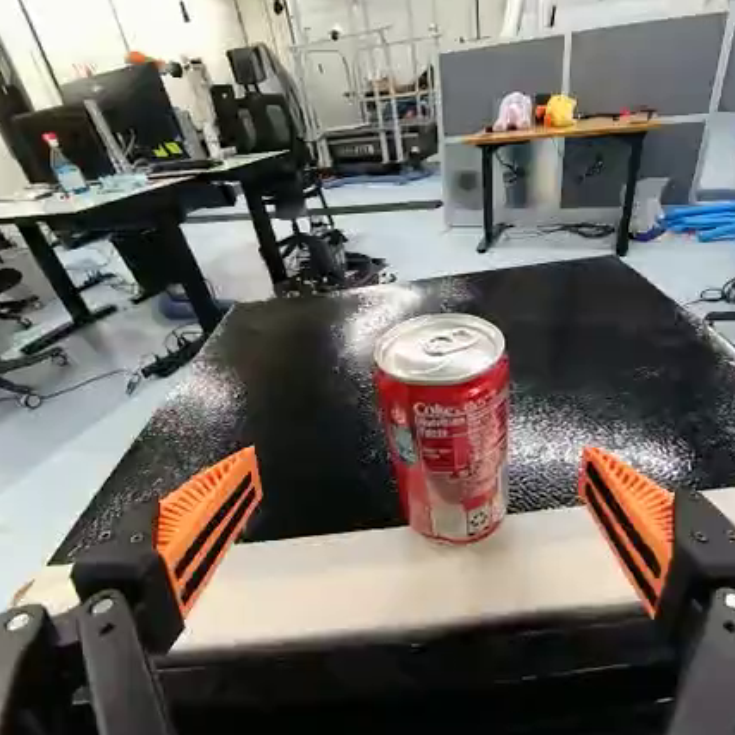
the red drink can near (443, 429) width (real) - 54 mm
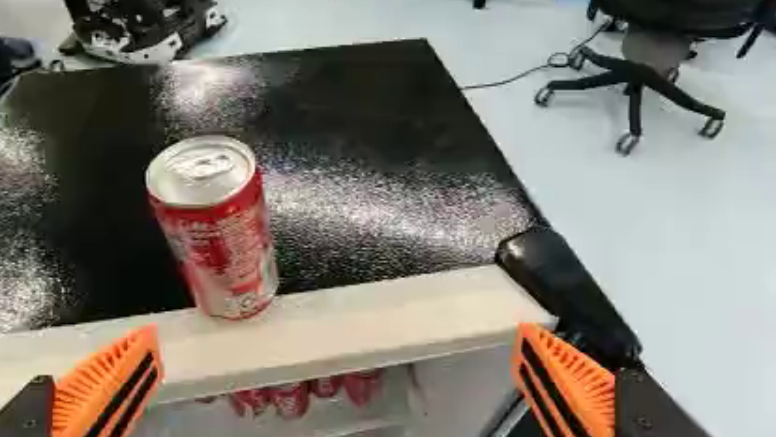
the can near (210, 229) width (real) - 55 mm
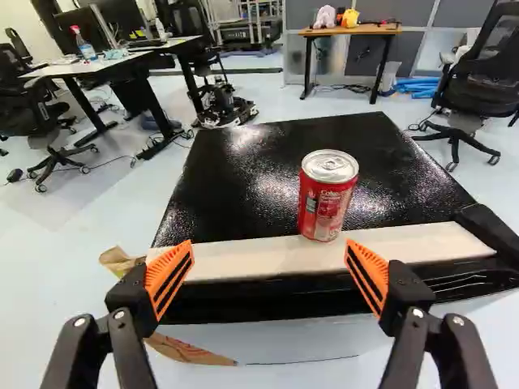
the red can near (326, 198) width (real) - 52 mm
